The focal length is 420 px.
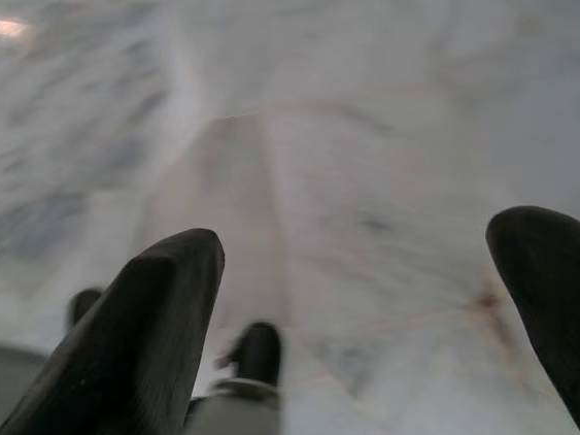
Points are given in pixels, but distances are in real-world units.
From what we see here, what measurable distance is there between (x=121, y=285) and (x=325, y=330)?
0.611m

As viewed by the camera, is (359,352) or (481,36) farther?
(481,36)

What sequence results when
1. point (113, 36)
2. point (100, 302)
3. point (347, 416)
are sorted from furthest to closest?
point (113, 36) > point (347, 416) > point (100, 302)

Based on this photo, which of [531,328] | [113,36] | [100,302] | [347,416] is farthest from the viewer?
[113,36]

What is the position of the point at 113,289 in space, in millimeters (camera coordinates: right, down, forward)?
(-29, 12, 69)

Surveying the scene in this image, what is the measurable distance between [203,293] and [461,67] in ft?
2.823

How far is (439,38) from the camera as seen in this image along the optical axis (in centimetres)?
80.9

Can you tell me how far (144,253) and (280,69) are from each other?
75.7 cm

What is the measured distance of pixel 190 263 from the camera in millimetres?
77

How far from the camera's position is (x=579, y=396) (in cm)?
7.3

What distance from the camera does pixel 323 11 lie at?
0.800m

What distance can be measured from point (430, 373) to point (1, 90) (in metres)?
0.895

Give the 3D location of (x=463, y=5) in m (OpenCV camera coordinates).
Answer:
(0.342, -0.418, 0.814)

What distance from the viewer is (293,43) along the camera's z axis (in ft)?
2.594

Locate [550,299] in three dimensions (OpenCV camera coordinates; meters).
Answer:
(0.049, 0.015, 0.078)

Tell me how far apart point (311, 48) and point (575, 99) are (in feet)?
1.735

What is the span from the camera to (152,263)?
0.073m

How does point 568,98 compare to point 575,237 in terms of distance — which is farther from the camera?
point 568,98

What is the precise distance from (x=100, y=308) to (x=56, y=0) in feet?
3.095

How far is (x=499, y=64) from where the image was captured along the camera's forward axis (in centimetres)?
81.3

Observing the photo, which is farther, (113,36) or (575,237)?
(113,36)

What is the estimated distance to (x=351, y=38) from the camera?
2.621 feet

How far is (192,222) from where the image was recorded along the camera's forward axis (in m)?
0.664
